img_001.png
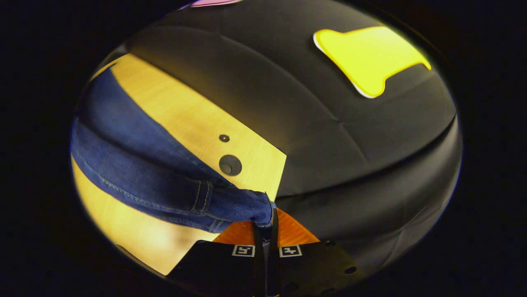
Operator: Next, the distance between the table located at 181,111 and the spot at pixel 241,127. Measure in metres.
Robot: around 0.243 m
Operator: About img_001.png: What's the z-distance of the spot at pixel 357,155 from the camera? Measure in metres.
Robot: around 0.406 m
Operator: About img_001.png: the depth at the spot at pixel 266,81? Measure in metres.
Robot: around 0.307 m
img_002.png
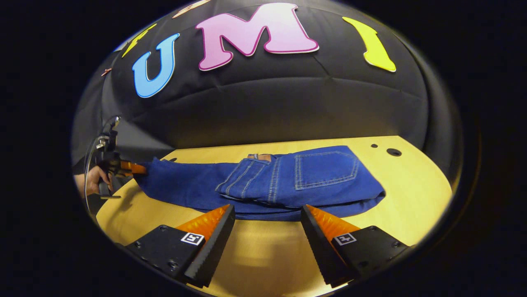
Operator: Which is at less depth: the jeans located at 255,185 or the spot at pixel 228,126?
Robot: the jeans located at 255,185
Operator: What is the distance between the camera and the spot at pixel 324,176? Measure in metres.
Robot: around 0.213 m
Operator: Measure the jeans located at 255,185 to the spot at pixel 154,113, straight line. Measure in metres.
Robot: around 0.570 m
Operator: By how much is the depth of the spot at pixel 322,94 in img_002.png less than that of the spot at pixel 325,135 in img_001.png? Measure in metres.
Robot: 0.067 m
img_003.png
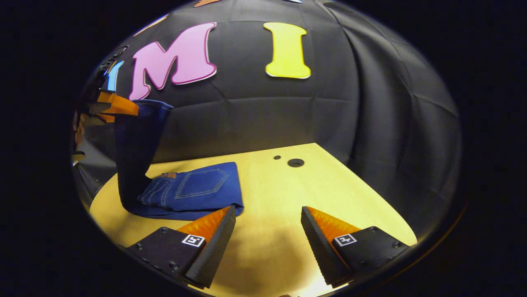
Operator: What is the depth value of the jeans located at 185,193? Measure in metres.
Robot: around 0.252 m
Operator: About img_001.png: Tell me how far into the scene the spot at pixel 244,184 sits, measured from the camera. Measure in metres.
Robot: around 0.401 m
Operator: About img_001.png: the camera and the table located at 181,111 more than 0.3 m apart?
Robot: yes
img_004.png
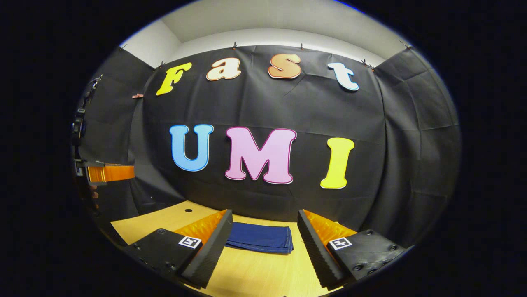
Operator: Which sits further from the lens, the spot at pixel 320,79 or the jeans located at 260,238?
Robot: the spot at pixel 320,79
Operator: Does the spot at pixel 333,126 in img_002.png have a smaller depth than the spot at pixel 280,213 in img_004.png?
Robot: yes
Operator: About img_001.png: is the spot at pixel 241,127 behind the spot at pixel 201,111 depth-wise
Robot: yes
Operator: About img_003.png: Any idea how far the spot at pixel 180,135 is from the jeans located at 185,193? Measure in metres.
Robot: around 0.264 m
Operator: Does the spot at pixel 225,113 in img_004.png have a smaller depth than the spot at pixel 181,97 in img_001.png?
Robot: no
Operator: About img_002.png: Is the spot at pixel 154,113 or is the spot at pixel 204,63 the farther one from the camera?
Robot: the spot at pixel 154,113
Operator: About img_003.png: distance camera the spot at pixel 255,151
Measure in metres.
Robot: around 0.495 m
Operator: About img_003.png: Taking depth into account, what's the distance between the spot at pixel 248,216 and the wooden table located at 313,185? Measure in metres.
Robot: around 0.164 m
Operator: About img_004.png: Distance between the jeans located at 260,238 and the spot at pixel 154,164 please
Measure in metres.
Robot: around 0.911 m
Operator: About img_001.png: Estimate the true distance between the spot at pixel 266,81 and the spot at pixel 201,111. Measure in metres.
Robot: around 0.271 m
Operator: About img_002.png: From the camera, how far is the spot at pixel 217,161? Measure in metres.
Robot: around 0.400 m
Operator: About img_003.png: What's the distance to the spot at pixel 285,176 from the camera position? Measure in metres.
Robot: around 0.337 m
